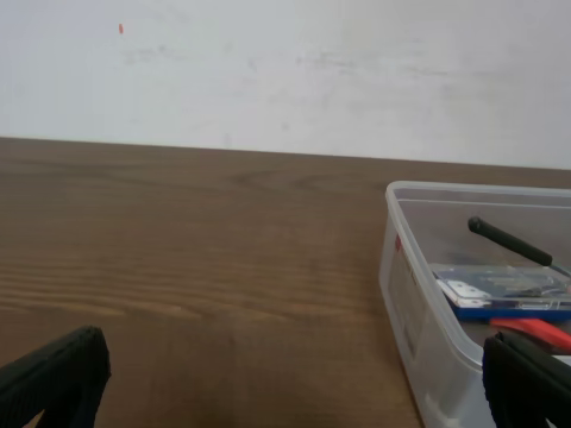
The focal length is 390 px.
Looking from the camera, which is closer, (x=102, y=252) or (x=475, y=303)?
(x=475, y=303)

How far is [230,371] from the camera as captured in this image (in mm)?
277

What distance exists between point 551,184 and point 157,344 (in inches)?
23.30

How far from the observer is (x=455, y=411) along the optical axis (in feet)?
0.709

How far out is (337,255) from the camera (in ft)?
1.312

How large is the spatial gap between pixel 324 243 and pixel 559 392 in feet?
1.150

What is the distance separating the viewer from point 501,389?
0.281 ft

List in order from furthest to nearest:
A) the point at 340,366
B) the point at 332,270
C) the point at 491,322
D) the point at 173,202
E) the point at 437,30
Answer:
the point at 437,30 → the point at 173,202 → the point at 332,270 → the point at 491,322 → the point at 340,366

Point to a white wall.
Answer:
(295, 71)

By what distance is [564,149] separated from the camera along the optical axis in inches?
23.55

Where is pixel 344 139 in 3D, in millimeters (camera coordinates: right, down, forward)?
(91, -114, 592)

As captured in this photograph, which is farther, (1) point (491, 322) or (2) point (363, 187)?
(2) point (363, 187)

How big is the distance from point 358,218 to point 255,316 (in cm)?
19.8

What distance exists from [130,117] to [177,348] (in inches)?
16.01

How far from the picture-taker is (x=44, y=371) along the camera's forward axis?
7.4cm

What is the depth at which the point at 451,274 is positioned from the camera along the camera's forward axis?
350mm

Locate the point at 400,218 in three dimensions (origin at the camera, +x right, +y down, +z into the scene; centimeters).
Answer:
(8.4, 0.3, 27.9)

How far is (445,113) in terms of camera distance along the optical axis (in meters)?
0.569
